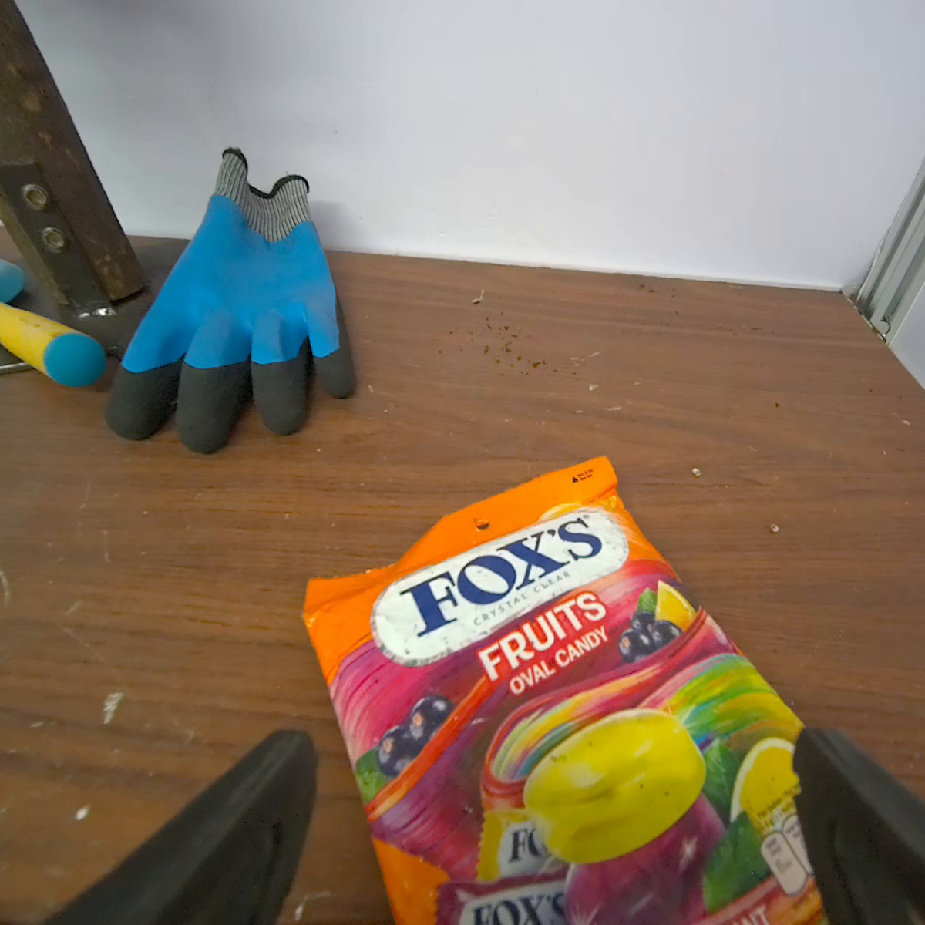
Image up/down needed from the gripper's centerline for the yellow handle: Up.
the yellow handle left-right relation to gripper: Left.
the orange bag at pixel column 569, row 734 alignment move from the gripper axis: 10 mm right and 47 mm down.
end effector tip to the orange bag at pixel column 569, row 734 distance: 64 mm.
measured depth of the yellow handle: 259 mm.
